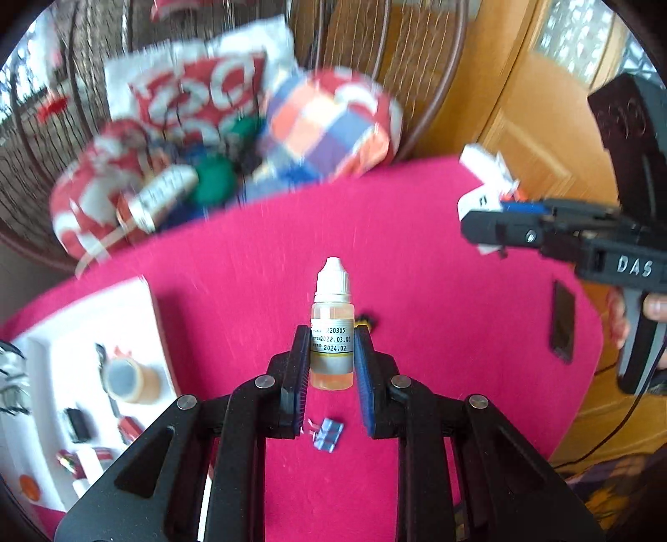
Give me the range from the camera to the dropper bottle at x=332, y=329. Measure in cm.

About 10.8 centimeters

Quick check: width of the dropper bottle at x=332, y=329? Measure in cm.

About 2.0 centimeters

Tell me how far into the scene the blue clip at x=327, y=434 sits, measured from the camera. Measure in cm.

About 21.6 centimeters

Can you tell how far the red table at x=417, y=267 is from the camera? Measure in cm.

About 33.0 centimeters

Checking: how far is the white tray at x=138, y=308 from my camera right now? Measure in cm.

About 24.9 centimeters

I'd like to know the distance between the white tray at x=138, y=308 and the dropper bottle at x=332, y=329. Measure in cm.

About 27.7 centimeters

